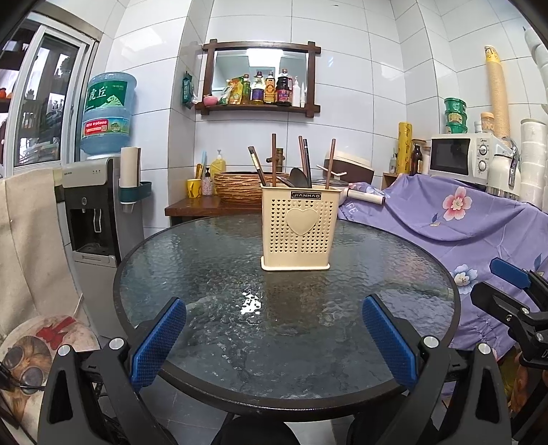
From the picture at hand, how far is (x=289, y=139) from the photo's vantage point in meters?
1.318

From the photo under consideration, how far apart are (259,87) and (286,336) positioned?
132.3 cm

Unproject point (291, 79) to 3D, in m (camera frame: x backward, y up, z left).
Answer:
(-1.128, 0.873, -0.104)

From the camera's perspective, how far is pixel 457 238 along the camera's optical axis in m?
0.621

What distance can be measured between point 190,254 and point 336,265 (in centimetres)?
31.4

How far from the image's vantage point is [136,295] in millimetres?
288

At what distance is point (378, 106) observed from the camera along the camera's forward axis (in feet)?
4.160

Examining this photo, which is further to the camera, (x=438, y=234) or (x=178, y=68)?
(x=178, y=68)

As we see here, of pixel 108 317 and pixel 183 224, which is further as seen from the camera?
pixel 108 317

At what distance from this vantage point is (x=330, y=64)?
118.2 cm

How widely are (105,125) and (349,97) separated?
1418 mm

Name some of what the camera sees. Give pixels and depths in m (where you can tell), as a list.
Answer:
- water dispenser (93,215)
- round glass table (189,265)
- cream utensil holder (298,229): 0.385 m
- purple floral cloth (454,222): 0.670 m

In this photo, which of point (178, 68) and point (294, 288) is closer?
point (294, 288)

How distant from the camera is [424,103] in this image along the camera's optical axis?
1.054 metres

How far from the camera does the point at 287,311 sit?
0.938 ft

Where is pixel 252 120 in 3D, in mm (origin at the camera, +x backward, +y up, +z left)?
(-1275, 642, 137)

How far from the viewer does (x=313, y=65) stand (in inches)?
45.50

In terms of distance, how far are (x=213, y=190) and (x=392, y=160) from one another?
1199 millimetres
